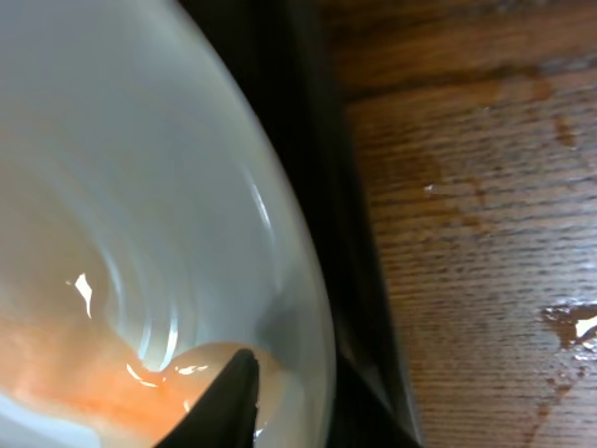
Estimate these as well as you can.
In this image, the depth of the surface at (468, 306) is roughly 8.6 cm.
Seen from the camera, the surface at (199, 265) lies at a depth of 9.0 cm.
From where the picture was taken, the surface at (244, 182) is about 8.1 cm away.
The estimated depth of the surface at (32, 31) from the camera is 7.4 cm.
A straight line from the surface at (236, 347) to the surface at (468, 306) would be 5.3 cm long.
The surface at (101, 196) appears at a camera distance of 8.7 cm.
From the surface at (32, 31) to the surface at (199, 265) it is 5.6 cm.
